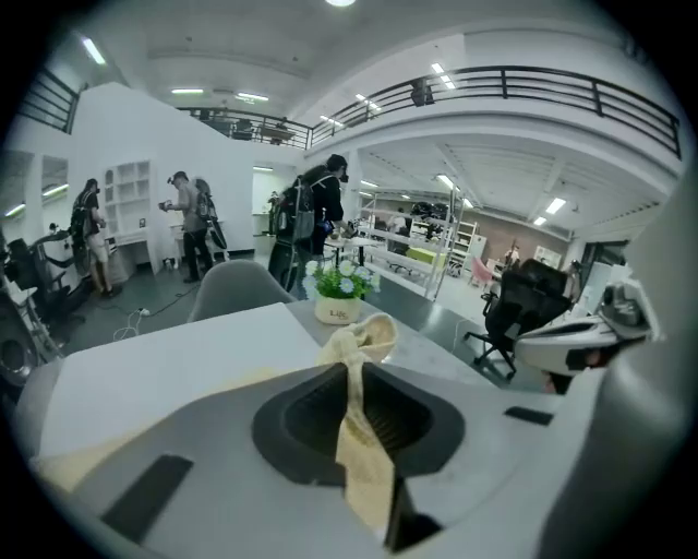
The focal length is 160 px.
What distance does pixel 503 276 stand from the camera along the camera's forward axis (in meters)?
0.95

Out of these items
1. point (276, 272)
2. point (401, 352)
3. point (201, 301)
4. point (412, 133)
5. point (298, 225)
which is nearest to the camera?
point (401, 352)

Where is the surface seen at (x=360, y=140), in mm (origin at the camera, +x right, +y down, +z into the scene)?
(168, -2769, 2674)

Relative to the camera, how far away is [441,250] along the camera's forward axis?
2.10m

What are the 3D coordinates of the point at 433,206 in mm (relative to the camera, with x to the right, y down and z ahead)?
(1202, -1088, 2171)

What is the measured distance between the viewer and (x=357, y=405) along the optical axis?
3.77 inches

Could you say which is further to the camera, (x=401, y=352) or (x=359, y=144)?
(x=359, y=144)

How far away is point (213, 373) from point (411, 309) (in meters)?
2.11

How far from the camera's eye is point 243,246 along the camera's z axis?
9.851 ft

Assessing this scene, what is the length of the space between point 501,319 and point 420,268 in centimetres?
159.3

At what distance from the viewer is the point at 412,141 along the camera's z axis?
2129 mm

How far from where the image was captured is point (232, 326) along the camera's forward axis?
0.36 meters

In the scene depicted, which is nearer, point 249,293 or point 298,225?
point 249,293

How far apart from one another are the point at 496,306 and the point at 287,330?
148.8 cm

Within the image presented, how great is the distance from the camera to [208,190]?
218.5 centimetres

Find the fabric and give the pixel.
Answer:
(357, 340)

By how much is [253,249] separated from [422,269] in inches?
130.90

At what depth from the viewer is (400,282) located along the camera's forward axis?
9.430 ft
